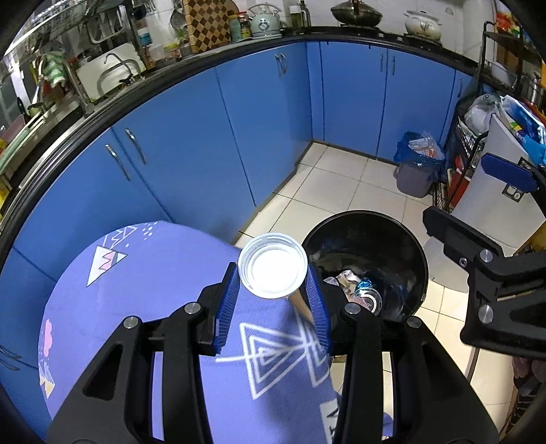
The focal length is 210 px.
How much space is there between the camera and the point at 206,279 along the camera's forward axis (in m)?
0.247

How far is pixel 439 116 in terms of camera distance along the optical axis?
76.1 cm

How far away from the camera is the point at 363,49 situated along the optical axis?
73.6 centimetres

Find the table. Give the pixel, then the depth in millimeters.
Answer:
[102, 307], 230 millimeters

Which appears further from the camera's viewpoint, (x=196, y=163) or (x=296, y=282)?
(x=196, y=163)

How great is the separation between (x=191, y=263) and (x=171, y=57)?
1.046m

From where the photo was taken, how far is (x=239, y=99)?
665 mm

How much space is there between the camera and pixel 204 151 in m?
0.635

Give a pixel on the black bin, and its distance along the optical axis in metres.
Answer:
[421,273], 0.273 metres

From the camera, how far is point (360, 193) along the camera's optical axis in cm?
109.3

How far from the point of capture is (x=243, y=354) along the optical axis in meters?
0.186

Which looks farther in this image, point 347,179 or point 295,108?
point 347,179

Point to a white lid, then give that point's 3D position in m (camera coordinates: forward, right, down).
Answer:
(273, 269), at (0.125, 0.001, 0.030)

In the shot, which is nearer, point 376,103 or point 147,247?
point 147,247

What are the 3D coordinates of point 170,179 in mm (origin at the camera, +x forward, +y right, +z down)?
(560, -296, -118)

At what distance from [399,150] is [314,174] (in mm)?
531

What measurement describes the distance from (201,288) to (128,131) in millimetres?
415

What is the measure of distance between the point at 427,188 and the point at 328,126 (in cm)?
73.6

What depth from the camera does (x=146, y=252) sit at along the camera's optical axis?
0.941 ft

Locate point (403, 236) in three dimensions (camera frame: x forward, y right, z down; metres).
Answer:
(0.323, 0.234, 0.030)
